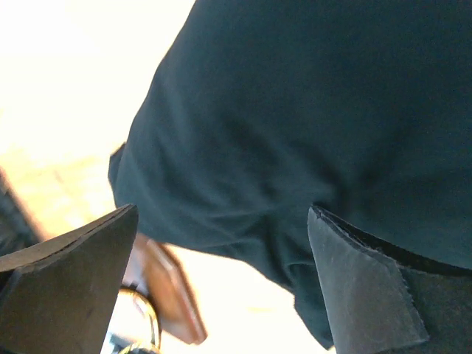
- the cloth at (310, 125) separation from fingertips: 2.5 inches
